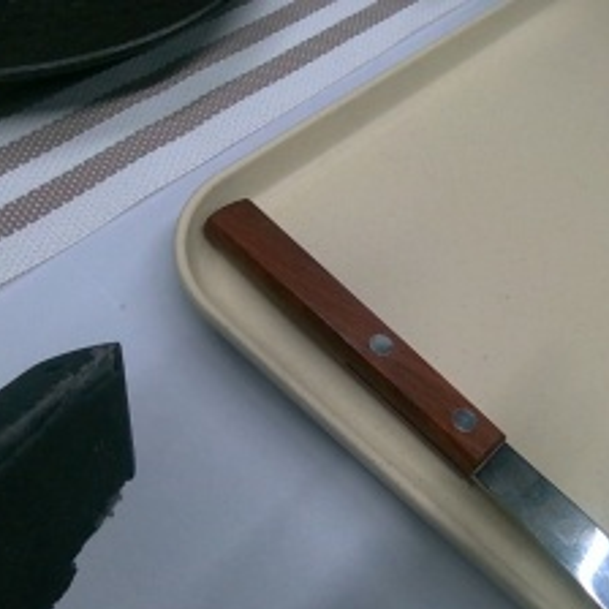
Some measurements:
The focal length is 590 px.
Taking its longest dimension, the red-brown wooden handle at (314, 297) measures about 98 millimetres.
A gripper closing on the red-brown wooden handle at (314, 297) needs an opening of about 15 millimetres.
The range from the camera to the knife at (273, 262) is 159 millimetres.
